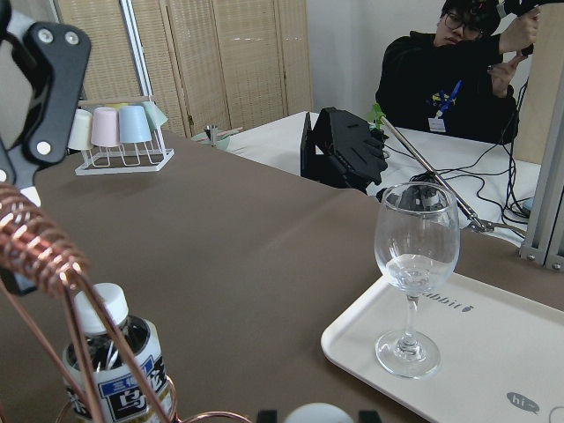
**Question:** Guess how far the spot at pixel (x=63, y=211) is from the lens. Give it in cm. No need to be exact. Number only.
**Answer:** 88

**Question:** how far between the spot at pixel (x=241, y=393) and the spot at pixel (x=198, y=233)
Give it in cm. No need to be exact. Number only.
**Answer:** 36

**Question:** From the camera, how far is the spot at pixel (x=198, y=233)? Give it in cm. No need to be exact. Number only.
**Answer:** 74

**Question:** How far away from the viewer does the spot at pixel (x=393, y=173) sit? Give it in cm. No need to be exact. Number only.
**Answer:** 116

